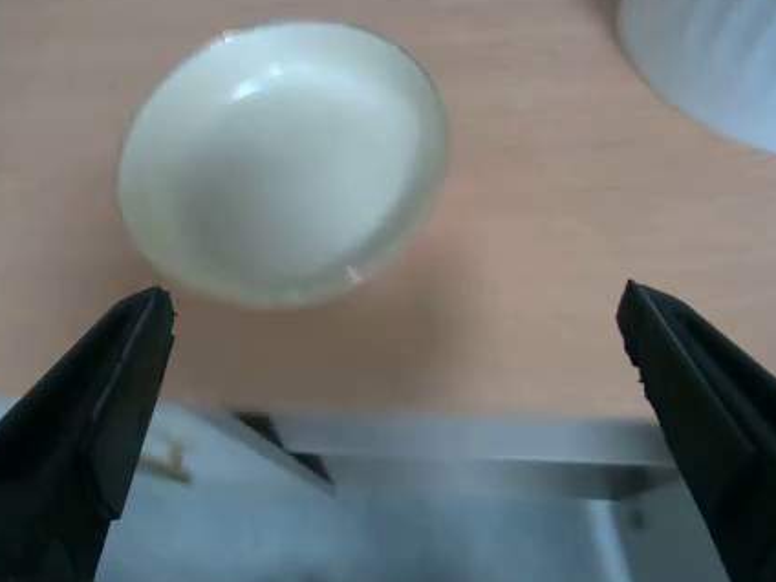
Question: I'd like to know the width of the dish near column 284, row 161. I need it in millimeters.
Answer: It's about 143 millimeters across.

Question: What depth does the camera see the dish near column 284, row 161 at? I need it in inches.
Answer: That's 11.0 inches.

